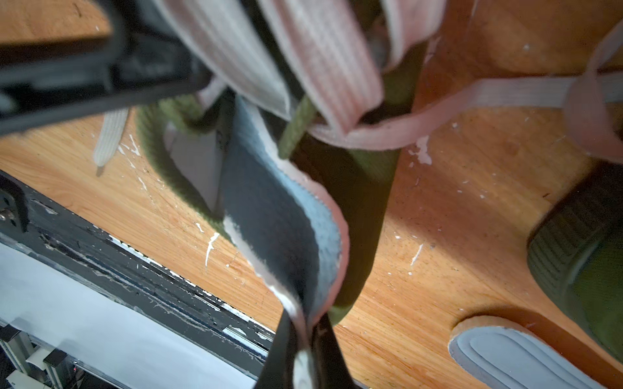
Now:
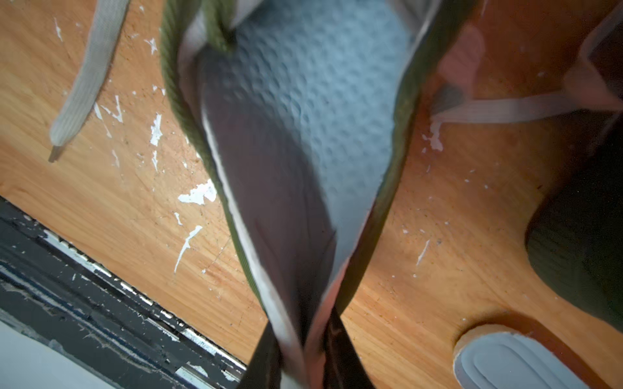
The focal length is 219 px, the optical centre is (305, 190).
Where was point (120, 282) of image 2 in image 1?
[169, 270]
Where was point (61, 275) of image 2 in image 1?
[129, 265]
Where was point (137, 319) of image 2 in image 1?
[187, 295]
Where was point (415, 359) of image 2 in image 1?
[415, 336]
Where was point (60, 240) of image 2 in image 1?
[121, 242]
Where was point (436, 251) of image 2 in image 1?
[430, 253]
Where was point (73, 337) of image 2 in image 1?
[148, 305]
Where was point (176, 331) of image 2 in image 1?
[217, 304]
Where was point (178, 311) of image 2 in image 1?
[215, 292]
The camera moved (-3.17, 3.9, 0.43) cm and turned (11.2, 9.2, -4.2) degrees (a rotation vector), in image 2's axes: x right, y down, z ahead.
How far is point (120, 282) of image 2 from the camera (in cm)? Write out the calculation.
Same point in image 1: (169, 270)
Lens distortion: small
With the camera's turn undone = (169, 270) rotated by (-11.2, -9.2, 4.2) degrees = (87, 324)
Parallax in y = 324 - 282 = 42 px
Pixels from centre = 324 - 190 = 134 px
Depth = (focal length * move down - pixels from centre * move ahead) / parallax = (219 * 3.9 - 134 * 0.43) / 42 = (854.1 - 57.62) / 42 = 796.48 / 42 = 19.0 cm
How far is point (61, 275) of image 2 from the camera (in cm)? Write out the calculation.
Same point in image 1: (129, 265)
Lens distortion: small
With the camera's turn undone = (129, 265) rotated by (-11.2, -9.2, 4.2) degrees = (30, 317)
Parallax in y = 317 - 275 = 42 px
Pixels from centre = 317 - 190 = 127 px
Depth = (focal length * move down - pixels from centre * move ahead) / parallax = (219 * 3.9 - 127 * 0.43) / 42 = (854.1 - 54.61) / 42 = 799.49 / 42 = 19.0 cm
